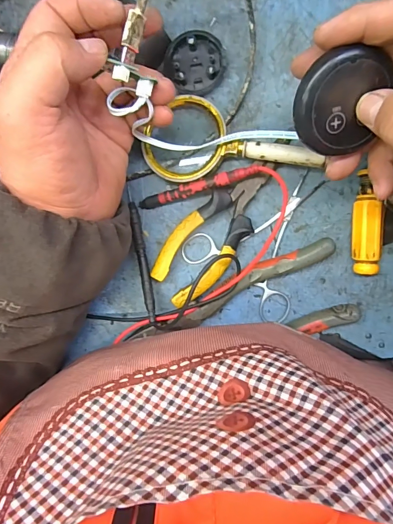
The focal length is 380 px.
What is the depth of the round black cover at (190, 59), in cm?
30.4
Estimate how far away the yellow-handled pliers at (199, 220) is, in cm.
30.7
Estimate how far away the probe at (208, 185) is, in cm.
30.1
